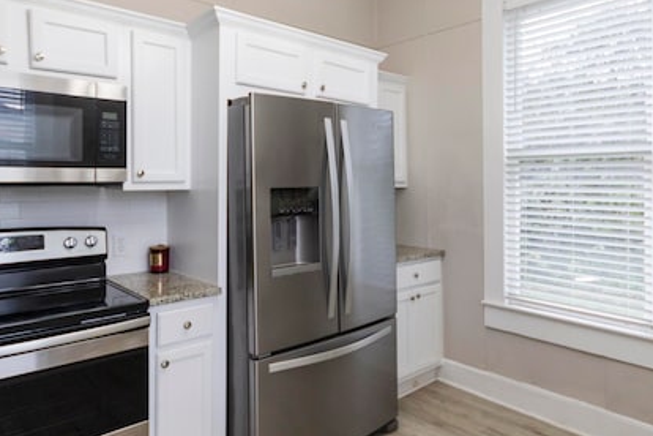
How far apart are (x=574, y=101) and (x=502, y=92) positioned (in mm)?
469

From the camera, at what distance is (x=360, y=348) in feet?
8.27

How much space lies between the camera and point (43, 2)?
2081 mm

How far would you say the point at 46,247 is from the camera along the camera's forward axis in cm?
225

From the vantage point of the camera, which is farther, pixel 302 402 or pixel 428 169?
pixel 428 169

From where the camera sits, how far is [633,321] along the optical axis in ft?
7.81

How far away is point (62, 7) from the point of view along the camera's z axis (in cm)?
213

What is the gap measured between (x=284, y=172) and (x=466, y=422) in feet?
5.98

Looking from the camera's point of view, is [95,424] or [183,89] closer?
[95,424]

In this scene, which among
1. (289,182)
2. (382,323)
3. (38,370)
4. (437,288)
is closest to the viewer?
(38,370)

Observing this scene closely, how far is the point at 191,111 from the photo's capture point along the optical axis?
2.49 metres

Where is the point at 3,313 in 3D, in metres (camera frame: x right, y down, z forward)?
(-1.17, 0.34, 1.92)

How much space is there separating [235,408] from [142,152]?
1270 millimetres

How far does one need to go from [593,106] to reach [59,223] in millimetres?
2804

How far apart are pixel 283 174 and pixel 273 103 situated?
0.32 metres

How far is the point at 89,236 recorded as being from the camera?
235 centimetres

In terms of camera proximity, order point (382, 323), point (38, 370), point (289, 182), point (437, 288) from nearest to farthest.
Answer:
point (38, 370) → point (289, 182) → point (382, 323) → point (437, 288)

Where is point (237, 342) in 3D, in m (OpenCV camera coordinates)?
(-0.40, 0.57, 2.29)

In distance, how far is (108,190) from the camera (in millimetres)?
2580

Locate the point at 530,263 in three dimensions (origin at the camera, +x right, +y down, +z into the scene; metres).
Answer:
(1.26, 0.27, 2.84)

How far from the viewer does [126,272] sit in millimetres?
2658

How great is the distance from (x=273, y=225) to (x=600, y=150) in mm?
1787

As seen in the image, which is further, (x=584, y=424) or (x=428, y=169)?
(x=428, y=169)
